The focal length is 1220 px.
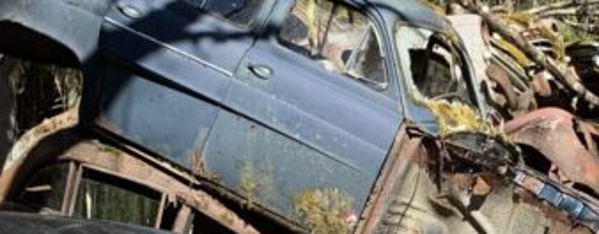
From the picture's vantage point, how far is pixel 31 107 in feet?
66.4

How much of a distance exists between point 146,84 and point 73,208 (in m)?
0.86

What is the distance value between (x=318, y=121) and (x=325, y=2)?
80 cm

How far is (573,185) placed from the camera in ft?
24.3

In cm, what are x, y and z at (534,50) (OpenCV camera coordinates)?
(165, -47, 848)

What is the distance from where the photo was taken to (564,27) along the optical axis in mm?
11270

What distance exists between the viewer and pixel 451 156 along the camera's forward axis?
6.77 metres

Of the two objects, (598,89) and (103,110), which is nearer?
(103,110)

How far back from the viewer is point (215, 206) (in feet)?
22.9

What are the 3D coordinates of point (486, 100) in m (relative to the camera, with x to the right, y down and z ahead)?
(1.20, -0.11, 7.75)

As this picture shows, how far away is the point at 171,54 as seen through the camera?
697 cm

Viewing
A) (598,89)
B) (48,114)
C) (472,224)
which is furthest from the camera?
(48,114)

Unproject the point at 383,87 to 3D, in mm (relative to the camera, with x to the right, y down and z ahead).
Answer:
(486, -169, 6992)

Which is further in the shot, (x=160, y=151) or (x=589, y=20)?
(x=589, y=20)

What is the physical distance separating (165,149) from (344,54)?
118 cm

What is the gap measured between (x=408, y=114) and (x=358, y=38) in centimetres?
58

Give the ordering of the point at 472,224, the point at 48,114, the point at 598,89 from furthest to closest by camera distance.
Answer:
the point at 48,114
the point at 598,89
the point at 472,224

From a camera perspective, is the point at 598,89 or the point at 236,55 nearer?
the point at 236,55

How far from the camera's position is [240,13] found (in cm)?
715

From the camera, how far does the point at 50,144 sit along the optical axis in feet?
24.2

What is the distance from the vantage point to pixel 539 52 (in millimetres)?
8607

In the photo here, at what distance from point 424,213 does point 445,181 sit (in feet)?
0.70

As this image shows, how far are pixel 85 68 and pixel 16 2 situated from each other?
584 mm
